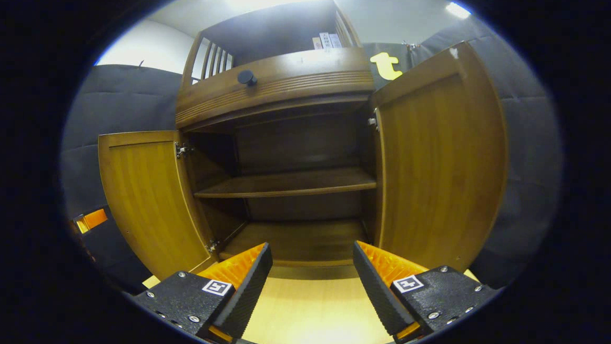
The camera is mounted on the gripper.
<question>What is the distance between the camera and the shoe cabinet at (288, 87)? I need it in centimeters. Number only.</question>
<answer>32.3</answer>
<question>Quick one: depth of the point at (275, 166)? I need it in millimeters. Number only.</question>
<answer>745</answer>
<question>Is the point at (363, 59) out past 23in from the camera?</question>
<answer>no</answer>
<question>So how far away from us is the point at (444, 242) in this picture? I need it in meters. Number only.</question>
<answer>0.132</answer>
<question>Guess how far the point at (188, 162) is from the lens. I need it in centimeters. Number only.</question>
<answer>44.3</answer>
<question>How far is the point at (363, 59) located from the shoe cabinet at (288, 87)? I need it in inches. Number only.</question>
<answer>7.6</answer>
